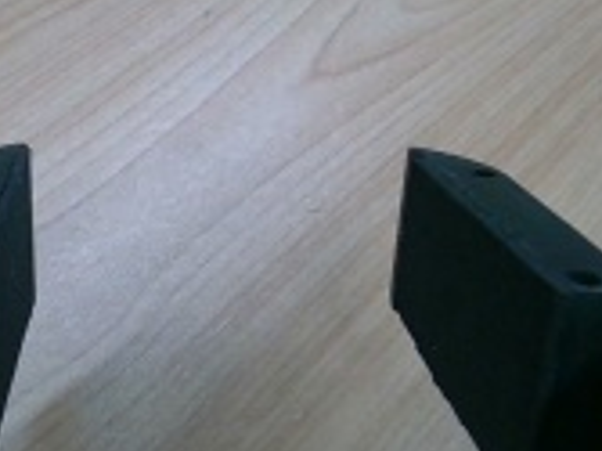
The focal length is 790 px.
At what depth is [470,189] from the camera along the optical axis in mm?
92

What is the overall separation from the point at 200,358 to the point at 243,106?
0.175 ft

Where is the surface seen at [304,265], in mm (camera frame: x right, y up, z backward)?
(0, -7, -138)

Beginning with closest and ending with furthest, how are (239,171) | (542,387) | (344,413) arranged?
(542,387) → (344,413) → (239,171)

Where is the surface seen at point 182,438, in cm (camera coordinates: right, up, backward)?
(-1.8, -3.2, -11.8)

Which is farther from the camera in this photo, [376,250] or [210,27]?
[210,27]

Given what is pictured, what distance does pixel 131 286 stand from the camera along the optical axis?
5.10 inches

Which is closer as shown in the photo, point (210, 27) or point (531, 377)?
point (531, 377)

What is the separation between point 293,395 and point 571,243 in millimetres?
57

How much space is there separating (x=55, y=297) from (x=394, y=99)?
7.9 centimetres

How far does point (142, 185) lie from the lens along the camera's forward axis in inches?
5.52

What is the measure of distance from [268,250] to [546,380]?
6.8 centimetres

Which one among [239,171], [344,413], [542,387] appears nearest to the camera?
[542,387]

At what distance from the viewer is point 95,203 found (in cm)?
13.6

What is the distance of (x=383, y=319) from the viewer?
136 millimetres

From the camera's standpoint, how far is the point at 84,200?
0.136 metres

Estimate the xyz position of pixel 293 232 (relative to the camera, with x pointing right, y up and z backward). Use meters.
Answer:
(-0.002, -0.001, -0.141)

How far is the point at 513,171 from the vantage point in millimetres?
159

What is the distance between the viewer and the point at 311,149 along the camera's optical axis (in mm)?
152

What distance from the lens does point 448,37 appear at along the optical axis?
17.5cm

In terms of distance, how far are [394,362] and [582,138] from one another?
2.55 inches

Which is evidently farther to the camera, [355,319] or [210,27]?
[210,27]

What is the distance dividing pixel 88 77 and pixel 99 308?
0.167 ft
